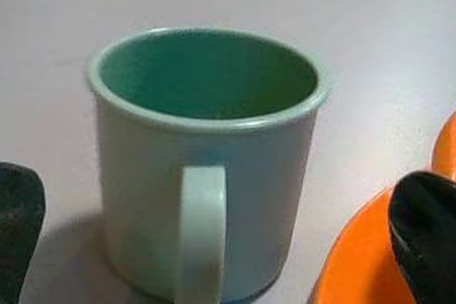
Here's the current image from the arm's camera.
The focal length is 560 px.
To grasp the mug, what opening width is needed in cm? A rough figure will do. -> 7
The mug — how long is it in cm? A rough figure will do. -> 10
